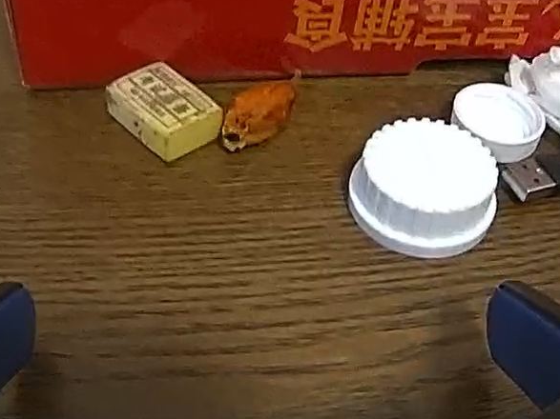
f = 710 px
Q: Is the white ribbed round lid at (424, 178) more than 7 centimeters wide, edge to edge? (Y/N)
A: N
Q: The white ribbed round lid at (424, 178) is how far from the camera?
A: It's 18.4 centimeters away.
